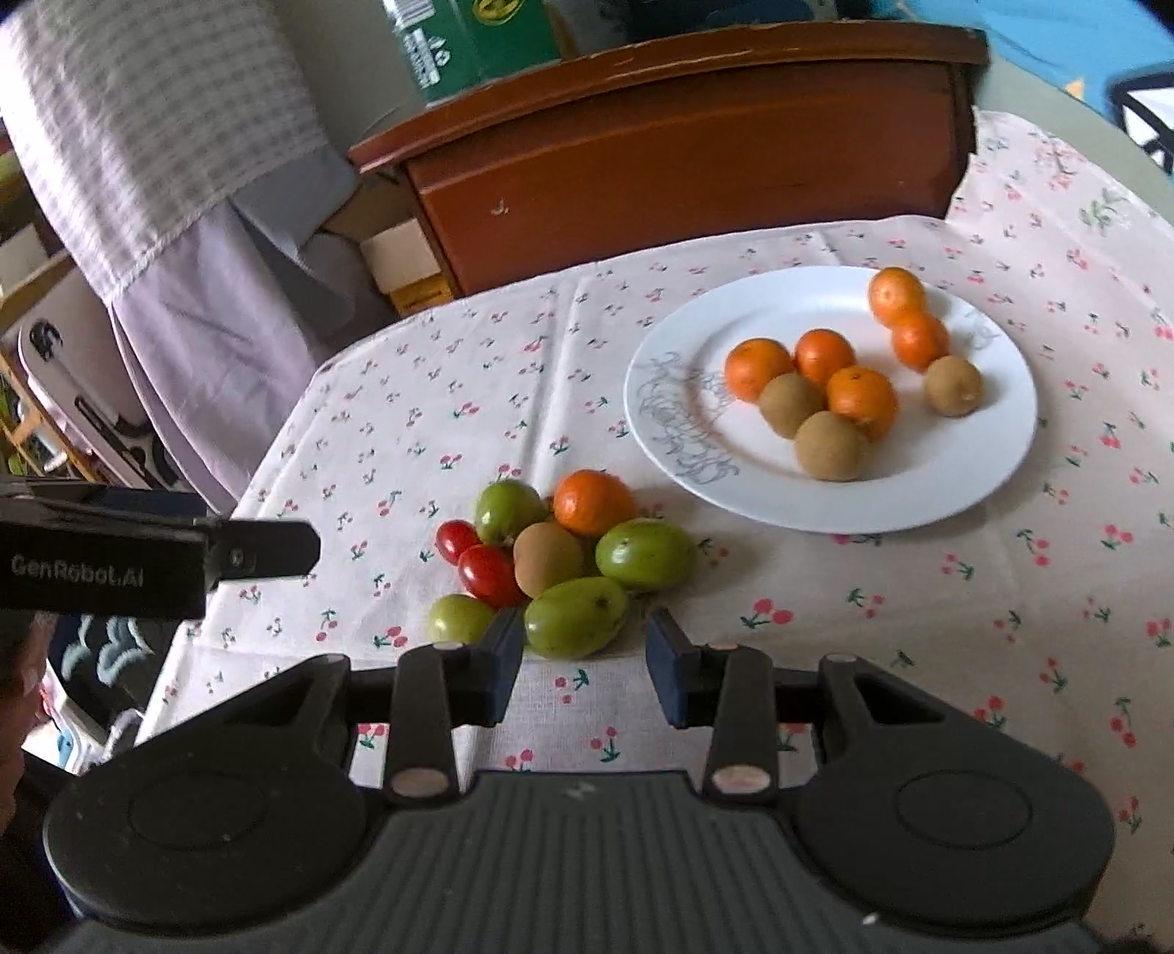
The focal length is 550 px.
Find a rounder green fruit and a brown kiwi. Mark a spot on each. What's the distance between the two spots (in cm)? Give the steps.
Rounder green fruit: at (646, 555), depth ≈ 18.8 cm
Brown kiwi: at (789, 398), depth ≈ 21.0 cm
Difference across the image ≈ 8.7 cm
Depth difference = 21.0 - 18.8 = 2.2 cm
Distance = sqrt(difference across the image^2 + depth difference^2) = sqrt(8.7^2 + 2.2^2) = 9.0 cm
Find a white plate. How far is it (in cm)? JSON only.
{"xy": [711, 442], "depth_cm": 23.3}
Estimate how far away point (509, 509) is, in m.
0.22
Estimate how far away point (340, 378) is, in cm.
42.7
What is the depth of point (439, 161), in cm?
35.8
